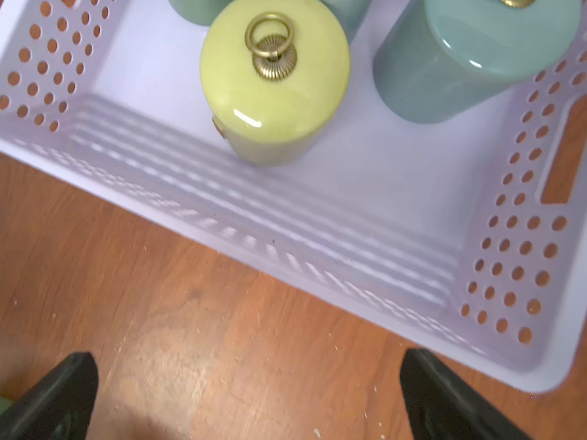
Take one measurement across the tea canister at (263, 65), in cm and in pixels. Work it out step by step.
Real span ~ 7.5 cm
Edges: (211, 27), (331, 116)
Span in the image = sqrt((331 - 211)**2 + (116 - 27)**2) = 149 px
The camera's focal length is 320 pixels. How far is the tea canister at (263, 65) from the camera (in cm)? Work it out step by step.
Depth = focal length * real span / span in the image = 320 * 7.5 / 149 = 16.1 cm
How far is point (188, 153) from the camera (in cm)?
24.7
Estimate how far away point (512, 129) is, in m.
0.232
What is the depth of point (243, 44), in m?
0.160
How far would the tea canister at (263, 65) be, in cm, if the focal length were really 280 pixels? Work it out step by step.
Depth = focal length * real span / span in the image = 280 * 7.5 / 149 = 14.1 cm
